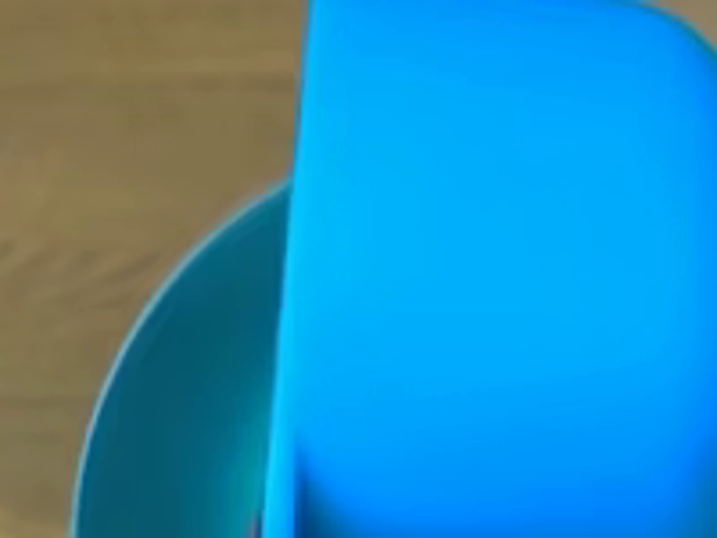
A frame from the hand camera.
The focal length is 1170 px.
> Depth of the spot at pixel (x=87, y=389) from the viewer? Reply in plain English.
The range from the camera to the spot at pixel (x=87, y=389) is 46.9 cm.
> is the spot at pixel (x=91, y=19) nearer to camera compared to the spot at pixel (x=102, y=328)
No
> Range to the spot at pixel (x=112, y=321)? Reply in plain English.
The range from the camera to the spot at pixel (x=112, y=321) is 48.1 cm.
